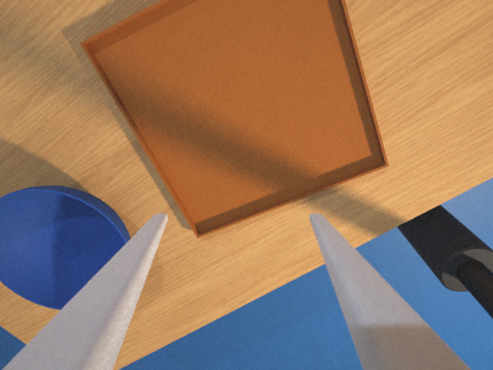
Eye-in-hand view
How far is the tray at (242,102) beyond where the jaws currently end, along the gripper axis in m? Roughly is fine. Answer: 0.27m.
How far is the bowl at (55,242) beyond where the jaws currently end, along the gripper axis in m? Roughly is fine. Answer: 0.27m.
How far is the point at (156,72) beyond where the jaws currently end, along the gripper axis in m? Roughly is fine. Answer: 0.27m.
How far is the point at (45,66) beyond where the jaws currently end, along the gripper axis in m? Roughly is fine. Answer: 0.28m.
How far is the point at (57,72) beyond where the jaws currently end, along the gripper axis in m? Roughly is fine. Answer: 0.28m.
